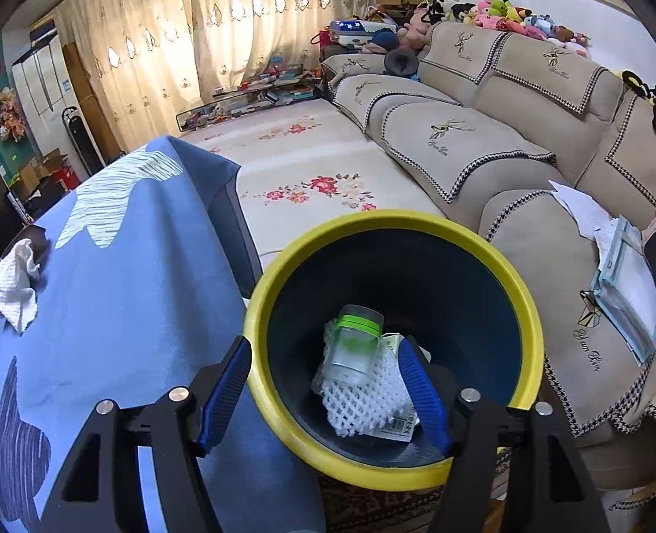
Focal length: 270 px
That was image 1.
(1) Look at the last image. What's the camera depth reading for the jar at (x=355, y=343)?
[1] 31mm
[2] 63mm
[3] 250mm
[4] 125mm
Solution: 3
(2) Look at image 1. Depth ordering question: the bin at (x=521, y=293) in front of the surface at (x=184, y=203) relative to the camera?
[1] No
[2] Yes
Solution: 2
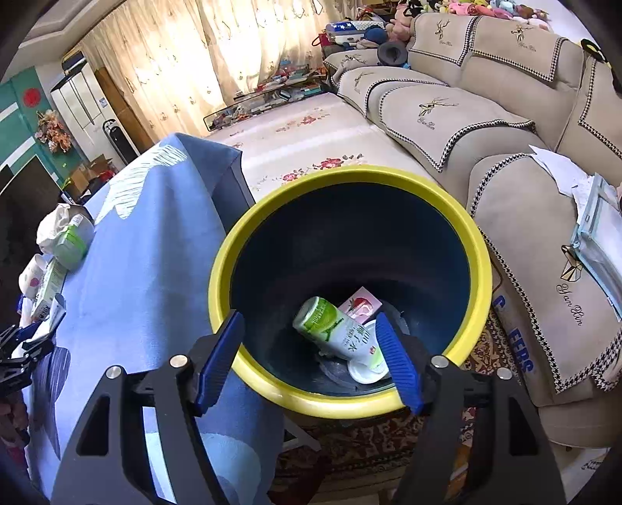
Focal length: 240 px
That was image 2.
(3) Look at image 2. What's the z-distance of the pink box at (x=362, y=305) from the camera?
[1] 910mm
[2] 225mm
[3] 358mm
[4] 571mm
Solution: 3
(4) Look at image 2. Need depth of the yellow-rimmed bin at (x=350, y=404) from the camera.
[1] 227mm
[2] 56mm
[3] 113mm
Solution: 3
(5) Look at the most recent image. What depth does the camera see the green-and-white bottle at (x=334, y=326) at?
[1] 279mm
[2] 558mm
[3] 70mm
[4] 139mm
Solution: 1
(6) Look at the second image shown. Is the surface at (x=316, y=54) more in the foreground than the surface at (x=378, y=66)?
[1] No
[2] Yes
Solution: 1
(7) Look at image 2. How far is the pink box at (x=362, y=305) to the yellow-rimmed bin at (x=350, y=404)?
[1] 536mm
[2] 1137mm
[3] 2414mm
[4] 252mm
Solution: 4
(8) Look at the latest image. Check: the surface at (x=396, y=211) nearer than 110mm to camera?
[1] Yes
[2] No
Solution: 2
